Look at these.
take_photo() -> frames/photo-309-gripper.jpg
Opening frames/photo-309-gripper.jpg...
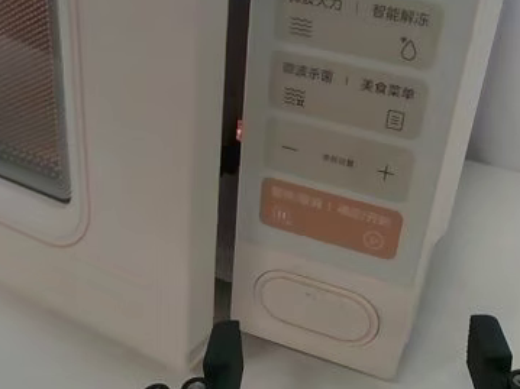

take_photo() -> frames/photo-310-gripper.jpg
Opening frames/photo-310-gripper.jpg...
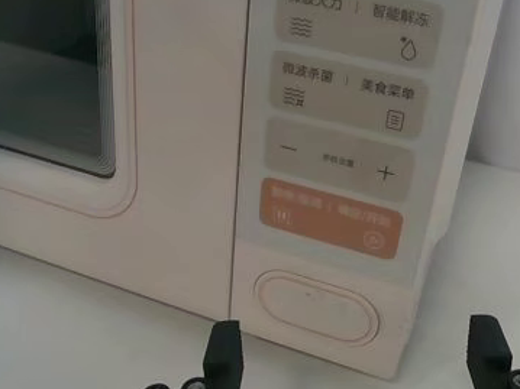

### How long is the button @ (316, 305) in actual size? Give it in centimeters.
5.6 cm

